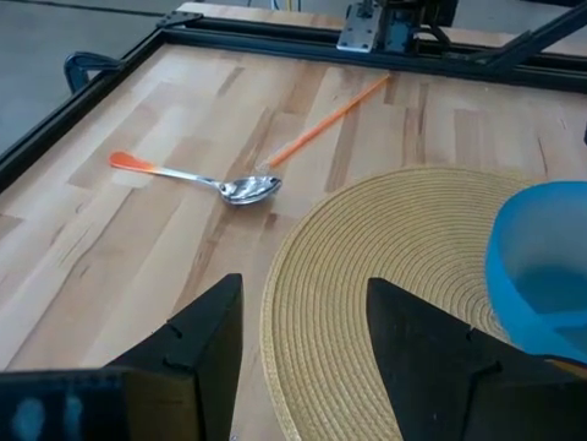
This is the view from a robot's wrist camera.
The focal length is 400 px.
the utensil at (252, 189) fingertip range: 27.3 cm
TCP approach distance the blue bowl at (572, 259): 19.3 cm
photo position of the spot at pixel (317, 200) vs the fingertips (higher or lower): higher
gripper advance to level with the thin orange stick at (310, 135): 37.4 cm
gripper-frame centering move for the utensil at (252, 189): left: 3.1 cm, down: 4.2 cm
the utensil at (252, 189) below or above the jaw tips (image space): above
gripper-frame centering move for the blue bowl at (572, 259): right: 23.1 cm, down: 7.9 cm
